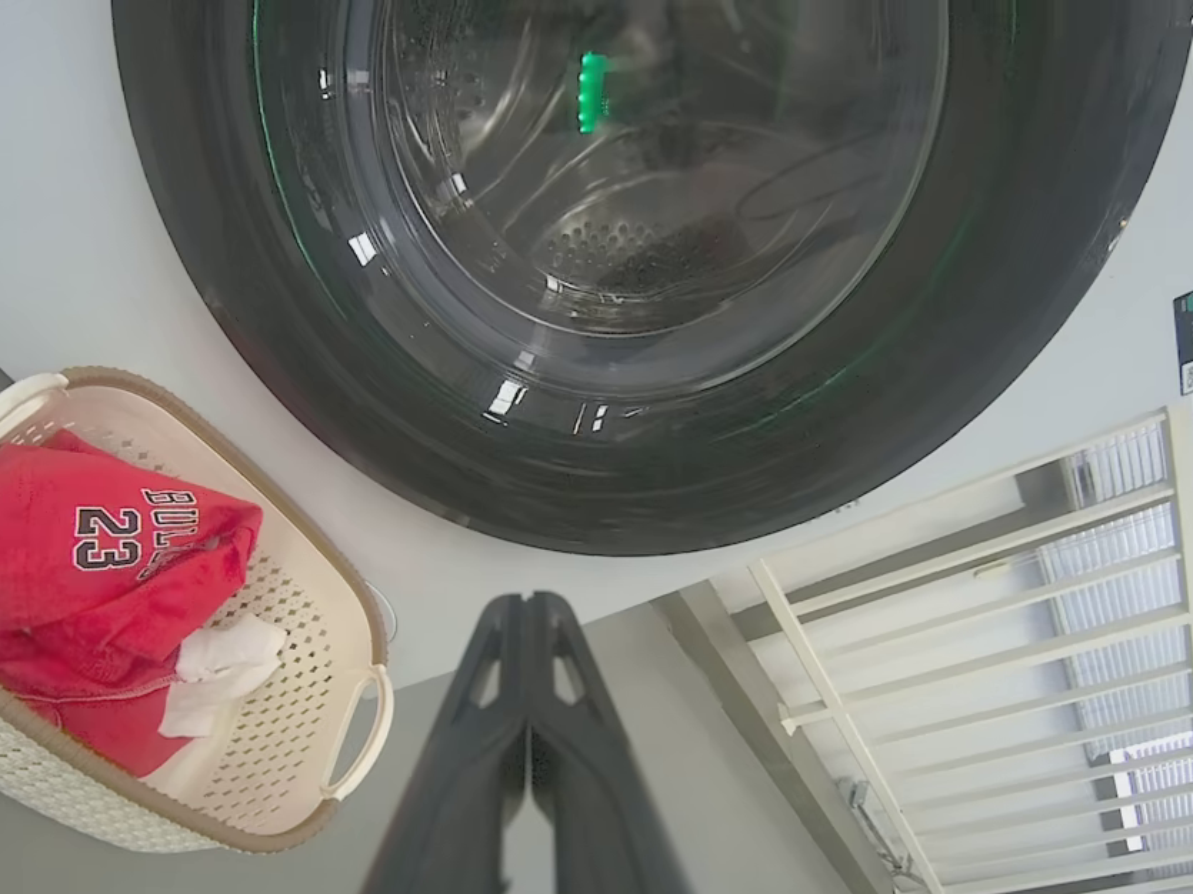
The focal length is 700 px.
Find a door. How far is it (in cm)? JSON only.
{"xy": [1012, 284], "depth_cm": 33.6}
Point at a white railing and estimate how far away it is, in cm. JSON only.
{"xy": [983, 599], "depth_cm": 154.4}
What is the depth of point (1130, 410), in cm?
41.1
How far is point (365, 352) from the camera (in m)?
0.418
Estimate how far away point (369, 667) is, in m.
0.535
